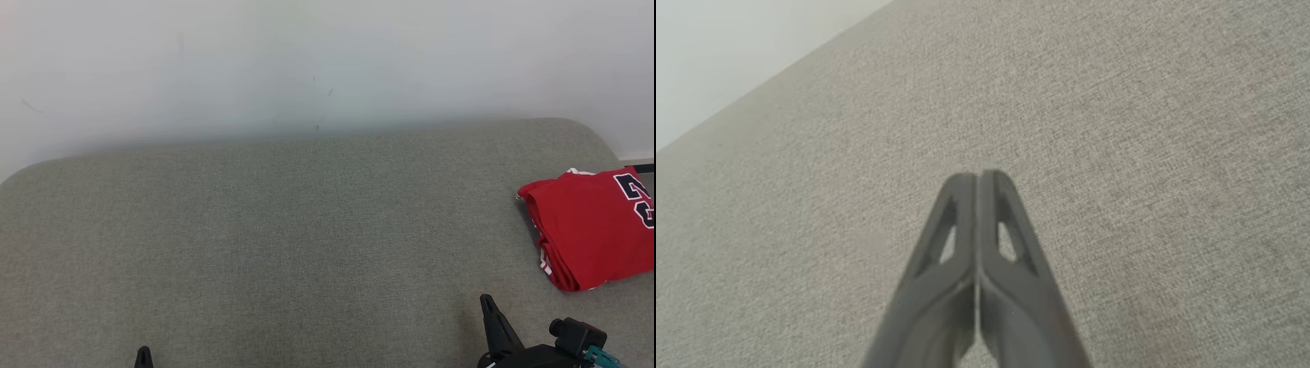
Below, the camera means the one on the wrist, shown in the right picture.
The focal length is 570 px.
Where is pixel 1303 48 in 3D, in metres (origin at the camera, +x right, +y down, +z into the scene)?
(0.108, -0.046, 0.187)

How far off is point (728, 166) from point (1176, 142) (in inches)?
11.88

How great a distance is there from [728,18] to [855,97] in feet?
1.226

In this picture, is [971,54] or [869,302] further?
[971,54]

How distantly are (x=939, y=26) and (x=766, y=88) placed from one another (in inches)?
7.51

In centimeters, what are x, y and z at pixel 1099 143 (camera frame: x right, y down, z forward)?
(4.3, -1.5, 21.0)

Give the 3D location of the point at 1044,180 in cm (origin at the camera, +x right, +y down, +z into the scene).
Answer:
(2.3, -0.2, 21.4)

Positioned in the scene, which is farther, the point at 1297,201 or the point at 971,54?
the point at 971,54

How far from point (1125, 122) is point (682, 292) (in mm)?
246

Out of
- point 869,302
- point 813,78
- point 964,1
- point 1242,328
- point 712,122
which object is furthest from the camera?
point 712,122

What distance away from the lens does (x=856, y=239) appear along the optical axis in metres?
0.252

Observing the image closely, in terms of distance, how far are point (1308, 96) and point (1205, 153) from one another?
36 mm

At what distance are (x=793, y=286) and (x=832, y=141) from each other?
0.093 m

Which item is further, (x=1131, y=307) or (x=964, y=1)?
(x=964, y=1)

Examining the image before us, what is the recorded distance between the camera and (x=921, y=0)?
1.334 ft

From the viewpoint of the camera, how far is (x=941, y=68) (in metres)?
0.307

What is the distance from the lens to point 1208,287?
6.36 inches

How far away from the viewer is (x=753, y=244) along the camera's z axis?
11.59 inches

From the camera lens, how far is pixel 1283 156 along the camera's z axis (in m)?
0.170

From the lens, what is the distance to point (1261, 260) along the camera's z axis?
0.517ft

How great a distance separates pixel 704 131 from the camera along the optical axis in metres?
0.464

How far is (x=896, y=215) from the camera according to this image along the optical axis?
0.809ft

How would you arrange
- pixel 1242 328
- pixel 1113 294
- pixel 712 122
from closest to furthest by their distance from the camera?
pixel 1242 328, pixel 1113 294, pixel 712 122
